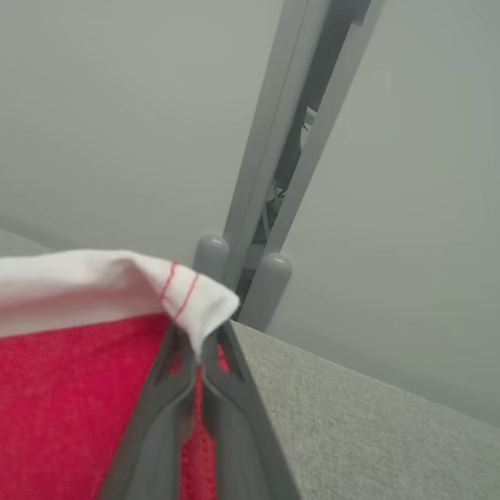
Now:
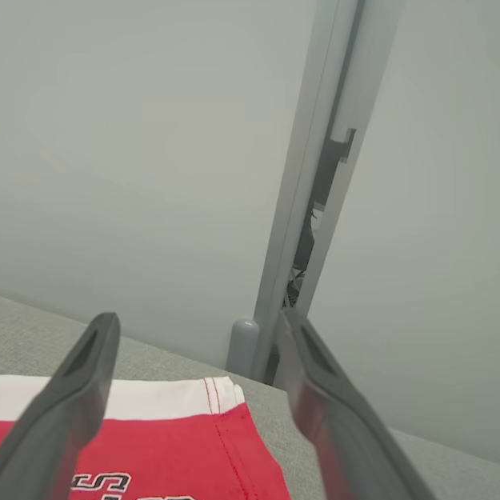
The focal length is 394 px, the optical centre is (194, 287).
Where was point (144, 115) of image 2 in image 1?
out of view
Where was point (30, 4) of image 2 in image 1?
out of view
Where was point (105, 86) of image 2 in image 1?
out of view
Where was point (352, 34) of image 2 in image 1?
out of view
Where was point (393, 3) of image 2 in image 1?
out of view
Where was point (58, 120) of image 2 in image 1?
out of view
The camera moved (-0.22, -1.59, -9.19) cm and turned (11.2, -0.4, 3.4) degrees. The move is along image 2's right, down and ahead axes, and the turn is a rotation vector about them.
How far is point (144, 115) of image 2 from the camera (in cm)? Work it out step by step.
In image 1: out of view, so can't triangulate
Estimated depth ≈ 46.2 cm
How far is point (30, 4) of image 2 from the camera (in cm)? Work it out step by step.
In image 1: out of view, so can't triangulate
Estimated depth ≈ 45.1 cm
